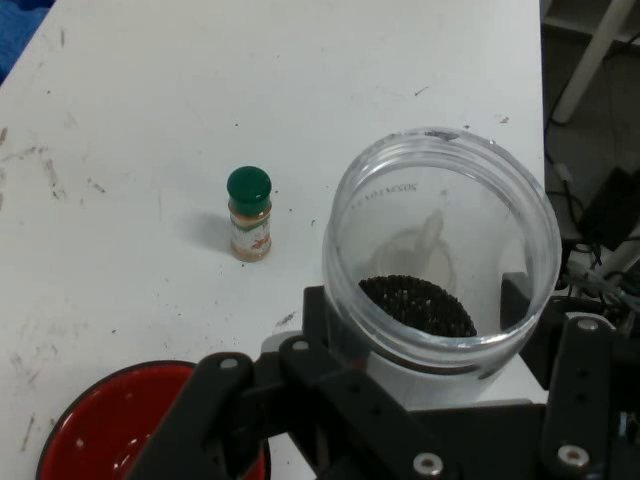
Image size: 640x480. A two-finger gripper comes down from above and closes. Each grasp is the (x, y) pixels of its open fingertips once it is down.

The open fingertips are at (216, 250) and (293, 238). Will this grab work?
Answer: No

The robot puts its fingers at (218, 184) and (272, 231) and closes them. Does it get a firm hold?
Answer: Yes

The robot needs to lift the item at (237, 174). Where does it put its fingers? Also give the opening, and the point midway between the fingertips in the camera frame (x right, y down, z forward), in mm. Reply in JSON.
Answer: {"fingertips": [[215, 205], [283, 204]], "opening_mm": 58, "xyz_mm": [-61, -30, 517]}

